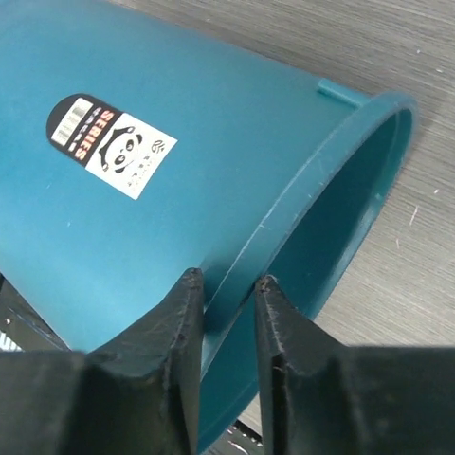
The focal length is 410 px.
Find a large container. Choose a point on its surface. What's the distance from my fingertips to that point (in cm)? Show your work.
Where the fingertips would meet: pixel (230, 282), depth ≈ 14.9 cm
Large container: pixel (138, 155), depth ≈ 16.4 cm
Forward = object depth - fingertip depth = 16.4 - 14.9 = 1.5 cm
Right of the fingertips ≈ -3.7 cm
Down from the fingertips ≈ -4.9 cm
Total distance = √(forward² + right² + down²) = √(1.5² + (-3.7)² + (-4.9)²) = 6.3 cm
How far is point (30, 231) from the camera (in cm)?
18.5
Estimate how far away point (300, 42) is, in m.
0.344
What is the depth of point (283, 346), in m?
0.084
